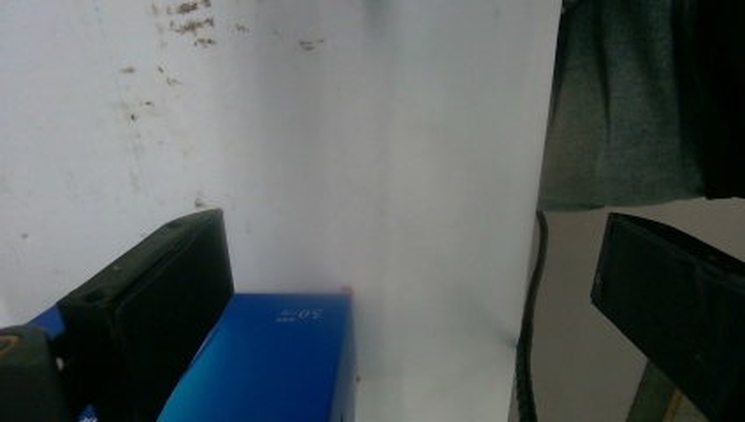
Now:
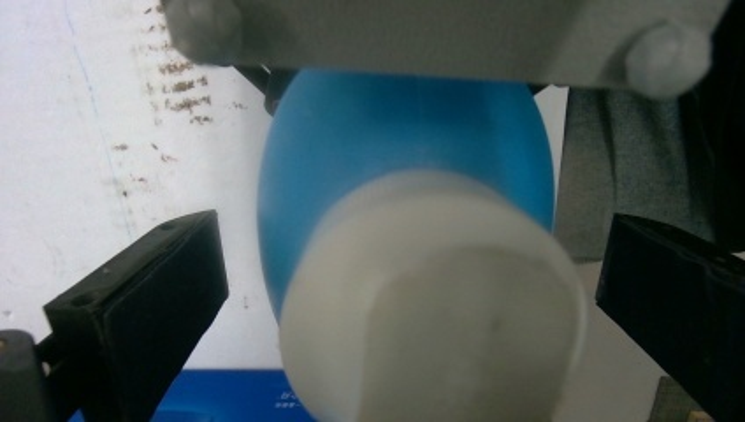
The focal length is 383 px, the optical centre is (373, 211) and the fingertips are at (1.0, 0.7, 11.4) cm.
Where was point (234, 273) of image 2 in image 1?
[236, 200]
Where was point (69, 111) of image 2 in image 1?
[77, 33]
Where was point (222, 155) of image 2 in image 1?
[224, 79]
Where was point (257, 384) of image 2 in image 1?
[258, 305]
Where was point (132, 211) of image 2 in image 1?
[140, 135]
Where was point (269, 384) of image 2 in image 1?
[271, 304]
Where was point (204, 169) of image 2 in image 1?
[208, 93]
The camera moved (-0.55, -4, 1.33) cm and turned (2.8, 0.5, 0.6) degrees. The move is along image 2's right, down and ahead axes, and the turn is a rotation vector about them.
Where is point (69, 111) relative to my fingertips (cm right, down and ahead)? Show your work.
In image 1: (77, 33)
Lens distortion: small
Without the rotation = (77, 33) rotated by (-2.8, -0.5, -0.6) degrees = (76, 57)
Parallax in y = 57 - 111 = -54 px
Pixels from centre = 57 - 211 = -154 px
Depth = (focal length · move down - pixels from centre · move ahead) / parallax = (383 · (-4) - (-154) · 1.33) / (-54) = (-1532 - (-204.82)) / (-54) = -1327.18 / (-54) = 24.6 cm
Right of the camera ≈ -19.8 cm
Down from the camera ≈ -6.5 cm
Offset = (right, down, depth) - fingertips = (-19.8, -6.5, 24.6) - (1.0, 0.7, 11.4) = (-20.8, -7.2, 13.2) cm
Is that point where the fingertips would close? no
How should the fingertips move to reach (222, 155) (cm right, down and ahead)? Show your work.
In image 1: (224, 79)
Lens distortion: small
Without the rotation = (224, 79) rotated by (-2.8, -0.5, -0.6) degrees = (221, 101)
Parallax in y = 101 - 155 = -54 px
Pixels from centre = 101 - 211 = -110 px
Depth = (focal length · move down - pixels from centre · move ahead) / parallax = (383 · (-4) - (-110) · 1.33) / (-54) = (-1532 - (-146.3)) / (-54) = -1385.7 / (-54) = 25.7 cm
Right of the camera = (x - centre x) · depth / focal length = (222 - 373) · 25.7 / 383 = -10.1 cm
Down from the camera = (y - centre y) · depth / focal length = (155 - 211) · 25.7 / 383 = -3.8 cm
Offset = (right, down, depth) - fingertips = (-10.1, -3.8, 25.7) - (1.0, 0.7, 11.4) = (-11.1, -4.5, 14.3) cm
Is that point where the fingertips would close? no
